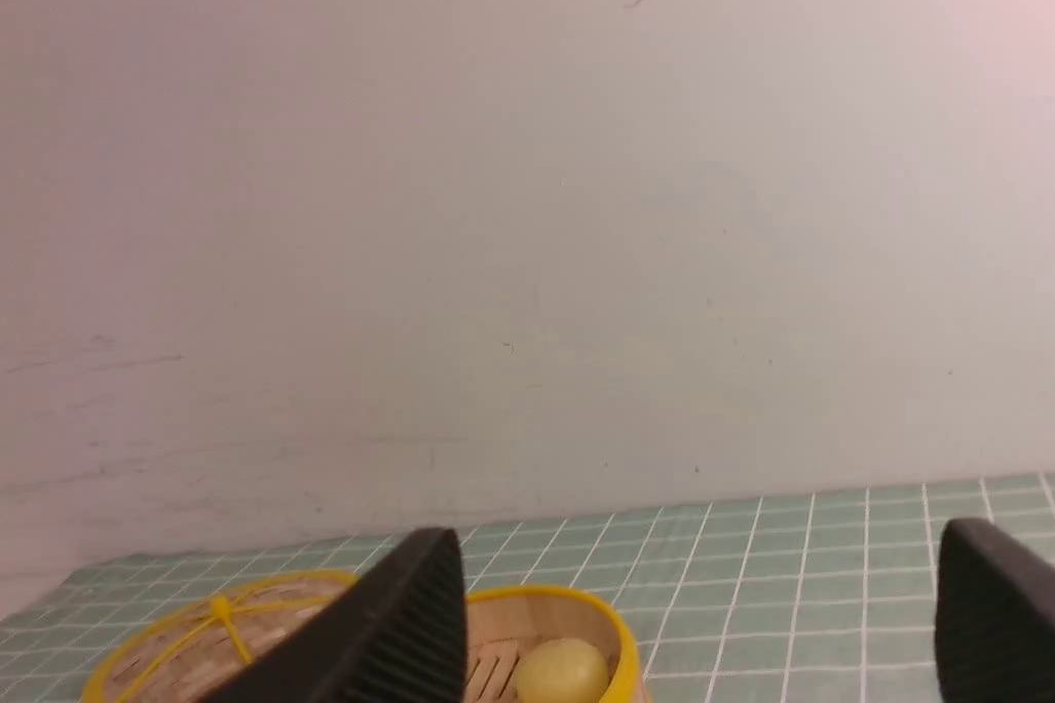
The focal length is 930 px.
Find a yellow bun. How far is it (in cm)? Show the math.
Position in the image: (561, 675)
Edge pixels: (516, 670), (607, 670)
Size in the image = 607 - 516 = 91 px
Real size ≈ 5.5 cm
Depth = focal length × real size / size in the image = 930 × 5.5 / 91 = 56.2 cm
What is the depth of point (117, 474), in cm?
102.6
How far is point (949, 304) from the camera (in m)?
0.77
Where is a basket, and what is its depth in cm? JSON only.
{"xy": [520, 617], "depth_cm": 65.3}
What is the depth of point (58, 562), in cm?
108.5
